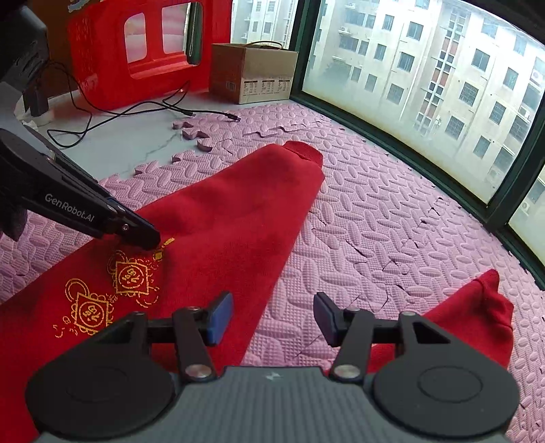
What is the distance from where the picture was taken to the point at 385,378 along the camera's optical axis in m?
0.05

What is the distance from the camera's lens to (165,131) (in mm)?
380

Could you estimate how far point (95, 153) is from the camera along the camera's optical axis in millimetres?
307

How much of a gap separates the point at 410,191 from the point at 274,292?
28.7cm

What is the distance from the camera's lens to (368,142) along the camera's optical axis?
462mm

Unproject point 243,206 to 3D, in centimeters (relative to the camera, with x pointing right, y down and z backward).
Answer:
(-2.7, -2.8, -23.7)

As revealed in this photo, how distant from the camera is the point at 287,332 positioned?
0.17 m

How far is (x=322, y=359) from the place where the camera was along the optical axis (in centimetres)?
15.9

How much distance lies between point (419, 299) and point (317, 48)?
0.63 metres

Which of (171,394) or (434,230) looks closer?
(171,394)

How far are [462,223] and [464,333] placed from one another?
22.9cm

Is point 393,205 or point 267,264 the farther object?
point 393,205

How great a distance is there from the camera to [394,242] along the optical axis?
0.847 ft

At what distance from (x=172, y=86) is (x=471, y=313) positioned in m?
0.72

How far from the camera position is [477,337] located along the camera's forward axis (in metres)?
0.16

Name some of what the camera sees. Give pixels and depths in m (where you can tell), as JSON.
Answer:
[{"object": "pink foam mat", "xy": [375, 218], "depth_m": 0.282}, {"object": "window", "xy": [426, 85]}, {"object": "long red sleeve", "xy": [238, 204], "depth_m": 0.239}]

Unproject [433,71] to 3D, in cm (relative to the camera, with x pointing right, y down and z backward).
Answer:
(32.3, -33.1, -34.8)

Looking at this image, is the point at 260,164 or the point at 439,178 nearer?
the point at 260,164
